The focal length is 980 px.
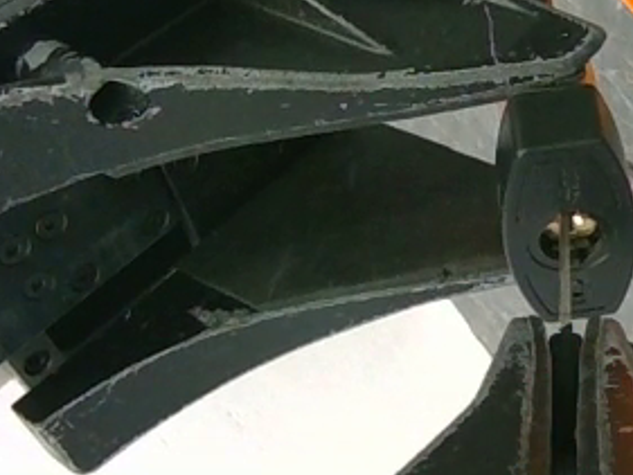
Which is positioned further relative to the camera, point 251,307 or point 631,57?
point 631,57

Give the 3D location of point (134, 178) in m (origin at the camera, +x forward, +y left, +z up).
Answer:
(0.212, 0.035, 0.012)

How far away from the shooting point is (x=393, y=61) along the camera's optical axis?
0.565 ft

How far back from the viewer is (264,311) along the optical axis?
0.210 m

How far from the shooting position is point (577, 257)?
0.172 metres

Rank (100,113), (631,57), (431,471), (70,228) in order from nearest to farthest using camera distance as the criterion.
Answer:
(431,471)
(100,113)
(70,228)
(631,57)

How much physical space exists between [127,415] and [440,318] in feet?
2.046

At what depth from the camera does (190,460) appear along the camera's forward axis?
0.776 metres

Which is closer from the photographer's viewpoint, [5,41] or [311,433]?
[5,41]

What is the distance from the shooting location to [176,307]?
0.218 metres

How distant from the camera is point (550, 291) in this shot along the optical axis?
0.582ft

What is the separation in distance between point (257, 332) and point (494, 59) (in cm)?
7.9

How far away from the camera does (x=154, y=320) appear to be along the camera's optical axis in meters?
0.217

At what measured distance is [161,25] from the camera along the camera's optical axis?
0.195 metres

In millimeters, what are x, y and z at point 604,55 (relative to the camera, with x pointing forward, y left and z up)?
(446, -135, 87)

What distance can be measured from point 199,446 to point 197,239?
576mm

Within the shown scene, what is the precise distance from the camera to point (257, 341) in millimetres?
213

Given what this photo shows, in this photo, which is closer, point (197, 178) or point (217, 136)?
point (217, 136)

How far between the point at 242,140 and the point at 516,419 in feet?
0.293

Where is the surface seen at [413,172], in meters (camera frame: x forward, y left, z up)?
(0.225, -0.022, 0.015)

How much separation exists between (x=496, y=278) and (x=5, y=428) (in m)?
0.656

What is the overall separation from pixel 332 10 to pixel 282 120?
2.5cm

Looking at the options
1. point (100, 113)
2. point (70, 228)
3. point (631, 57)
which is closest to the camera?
point (100, 113)
